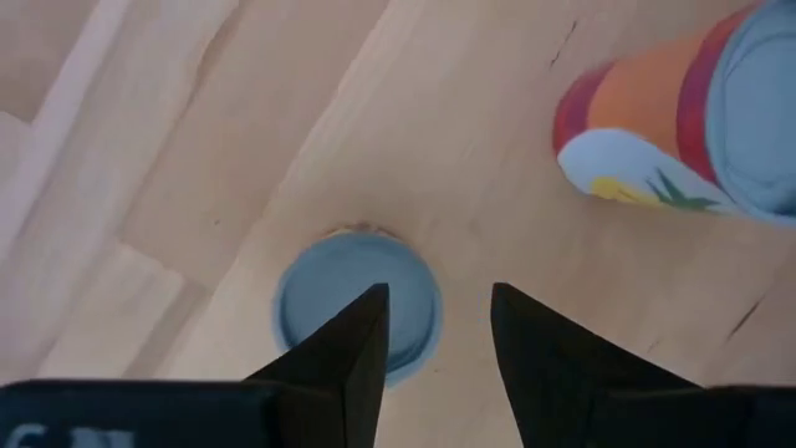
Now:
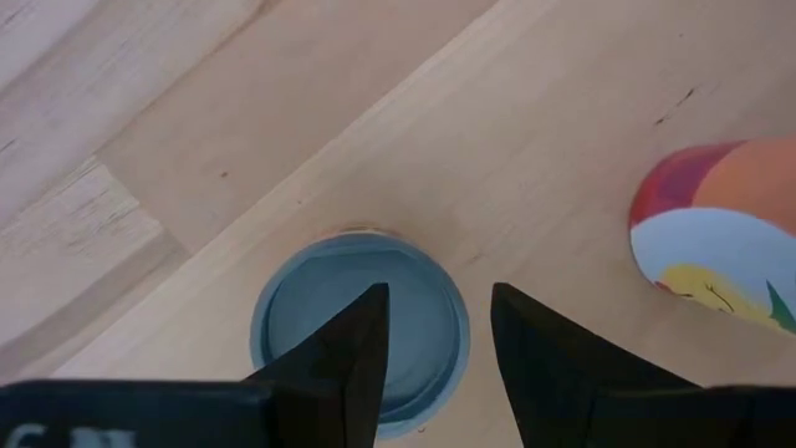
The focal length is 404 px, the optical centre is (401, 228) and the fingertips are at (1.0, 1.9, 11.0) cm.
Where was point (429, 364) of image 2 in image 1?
[415, 323]
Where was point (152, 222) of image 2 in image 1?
[176, 274]
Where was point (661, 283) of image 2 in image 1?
[593, 193]
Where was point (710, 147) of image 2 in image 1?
[594, 73]
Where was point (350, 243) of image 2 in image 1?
[331, 244]
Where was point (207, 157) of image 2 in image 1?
[199, 212]
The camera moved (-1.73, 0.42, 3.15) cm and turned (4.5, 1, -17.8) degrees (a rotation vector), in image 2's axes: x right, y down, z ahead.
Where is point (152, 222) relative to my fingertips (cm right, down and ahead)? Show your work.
Same point in image 1: (176, 274)
Lens distortion: small
Corrected for the turn = (176, 274) rotated by (-4.5, -1, 17.8) degrees = (157, 233)
Shift in y = 233 − 222 = 11 px
Pixels from centre = 233 − 228 = 5 px
Depth = (focal length × move down − pixels from centre × move ahead) / shift = (404 × 0.42 − 5 × 3.15) / 11 = (169.68 − 15.75) / 11 = 153.93 / 11 = 14.0 cm
Right of the camera = (x − centre x) × depth / focal length = (152 − 401) × 14.0 / 404 = -8.6 cm
Down from the camera = (y − centre y) × depth / focal length = (222 − 228) × 14.0 / 404 = -0.2 cm
From the fingertips = (right, down, depth) − fingertips = (-8.6, -0.2, 14.0) − (1.0, 1.9, 11.0) = (-9.6, -2.1, 3.0) cm
Between the fingers? no
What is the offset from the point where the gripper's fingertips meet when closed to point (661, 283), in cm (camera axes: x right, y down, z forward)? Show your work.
Same point in image 1: (593, 193)
Lens distortion: small
Corrected for the turn = (593, 193) rotated by (-4.5, -1, 17.8) degrees = (582, 283)
Shift in x = 582 − 661 = -79 px
Pixels from centre = 582 − 401 = 181 px
Depth = (focal length × move right − pixels from centre × move ahead) / shift = (404 × (-1.73) − 181 × 3.15) / (-79) = (-698.92 − 570.15) / (-79) = -1269.07 / (-79) = 16.1 cm
Right of the camera = (x − centre x) × depth / focal length = (661 − 401) × 16.1 / 404 = 10.4 cm
Down from the camera = (y − centre y) × depth / focal length = (283 − 228) × 16.1 / 404 = 2.2 cm
From the fingertips = (right, down, depth) − fingertips = (10.4, 2.2, 16.1) − (1.0, 1.9, 11.0) = (9.4, 0.3, 5.1) cm
Between the fingers? no
